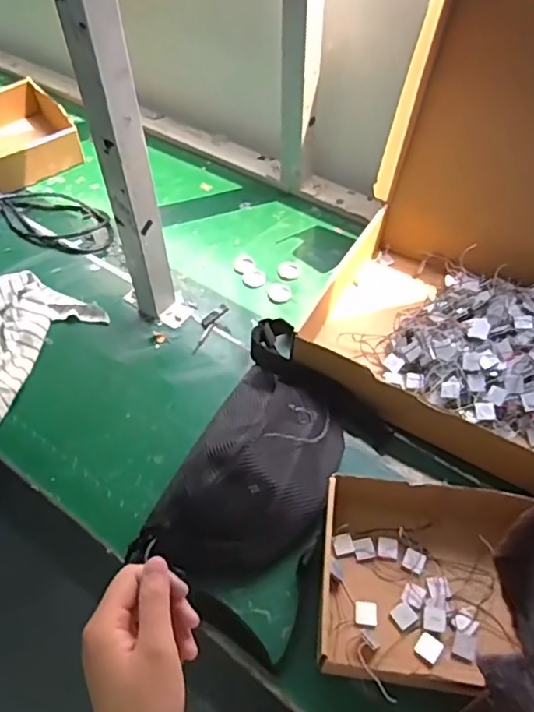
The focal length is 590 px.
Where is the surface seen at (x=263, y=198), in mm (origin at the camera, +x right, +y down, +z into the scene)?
(-7, -271, 1003)

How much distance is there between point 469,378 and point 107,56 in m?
0.537

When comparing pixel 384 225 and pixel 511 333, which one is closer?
pixel 511 333

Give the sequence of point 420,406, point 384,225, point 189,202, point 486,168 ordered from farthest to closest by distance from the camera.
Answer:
point 189,202 > point 384,225 > point 486,168 > point 420,406

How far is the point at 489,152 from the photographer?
80.1 centimetres

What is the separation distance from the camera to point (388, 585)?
611 millimetres

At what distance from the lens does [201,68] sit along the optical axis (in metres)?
1.040

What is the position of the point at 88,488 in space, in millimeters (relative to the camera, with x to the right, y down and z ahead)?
(-208, 154, 671)

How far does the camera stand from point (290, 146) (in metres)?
0.923

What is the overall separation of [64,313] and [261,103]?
513mm

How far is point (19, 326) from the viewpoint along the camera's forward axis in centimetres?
80.4

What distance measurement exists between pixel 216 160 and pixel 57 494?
664mm

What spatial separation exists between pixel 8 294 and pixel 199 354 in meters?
0.303

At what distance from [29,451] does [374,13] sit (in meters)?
0.757

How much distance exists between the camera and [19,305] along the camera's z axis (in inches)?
32.36

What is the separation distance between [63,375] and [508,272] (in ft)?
2.116

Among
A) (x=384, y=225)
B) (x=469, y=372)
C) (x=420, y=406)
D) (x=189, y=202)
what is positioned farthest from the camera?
(x=189, y=202)

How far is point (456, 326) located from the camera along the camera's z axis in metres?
0.769

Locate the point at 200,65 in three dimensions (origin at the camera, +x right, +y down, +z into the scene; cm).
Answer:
(-12.0, -52.2, 103.6)

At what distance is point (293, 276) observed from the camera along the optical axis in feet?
2.911

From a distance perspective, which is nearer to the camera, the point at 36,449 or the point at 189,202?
the point at 36,449

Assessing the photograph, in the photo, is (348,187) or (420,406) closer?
(420,406)

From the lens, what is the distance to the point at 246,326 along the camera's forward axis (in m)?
0.852
